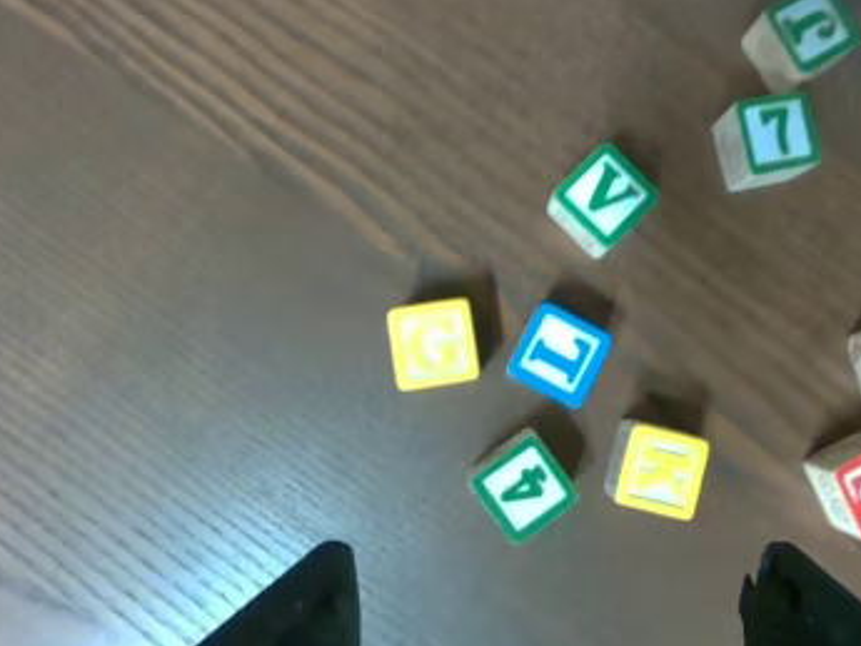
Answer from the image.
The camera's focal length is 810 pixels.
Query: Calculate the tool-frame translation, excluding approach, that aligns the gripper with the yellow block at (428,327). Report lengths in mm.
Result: 43 millimetres to the left, then 66 millimetres down
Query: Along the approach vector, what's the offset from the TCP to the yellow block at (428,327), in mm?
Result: 192 millimetres
